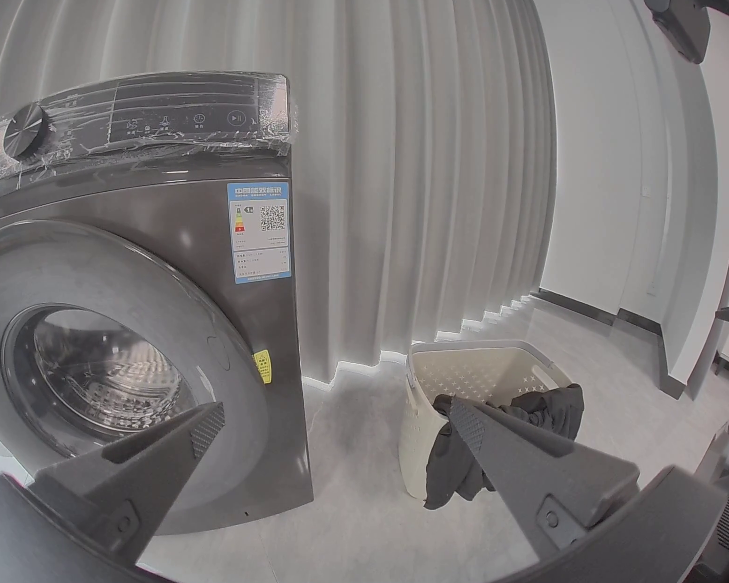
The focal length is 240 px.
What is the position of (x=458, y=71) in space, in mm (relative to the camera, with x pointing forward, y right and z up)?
(794, 438, 933)

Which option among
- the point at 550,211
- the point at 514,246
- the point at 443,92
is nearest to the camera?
the point at 443,92

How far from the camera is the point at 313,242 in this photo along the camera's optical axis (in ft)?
2.446

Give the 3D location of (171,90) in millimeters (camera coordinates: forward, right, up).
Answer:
(147, -183, 200)

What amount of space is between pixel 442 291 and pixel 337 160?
2.503ft

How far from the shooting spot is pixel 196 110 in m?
0.166

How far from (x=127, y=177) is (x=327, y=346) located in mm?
793

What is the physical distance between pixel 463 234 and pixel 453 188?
254mm

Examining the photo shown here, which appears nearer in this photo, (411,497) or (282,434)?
(282,434)

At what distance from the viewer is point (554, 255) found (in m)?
1.830

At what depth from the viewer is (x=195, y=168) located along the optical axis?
187 millimetres

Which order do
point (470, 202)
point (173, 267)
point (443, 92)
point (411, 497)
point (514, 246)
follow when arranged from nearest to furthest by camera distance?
point (173, 267) → point (411, 497) → point (443, 92) → point (470, 202) → point (514, 246)

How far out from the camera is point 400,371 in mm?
1059

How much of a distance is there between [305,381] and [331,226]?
62.9cm

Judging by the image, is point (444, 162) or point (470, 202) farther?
point (470, 202)

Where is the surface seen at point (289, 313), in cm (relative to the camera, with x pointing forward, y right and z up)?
(29.8, -9.5, -2.9)

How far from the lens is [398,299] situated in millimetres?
1047

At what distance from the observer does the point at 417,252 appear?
3.217ft

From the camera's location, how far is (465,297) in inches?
50.61

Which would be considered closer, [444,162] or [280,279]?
[280,279]

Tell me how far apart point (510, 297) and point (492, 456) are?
189.1cm

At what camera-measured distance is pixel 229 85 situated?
0.177m

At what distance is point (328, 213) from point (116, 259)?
0.602 metres
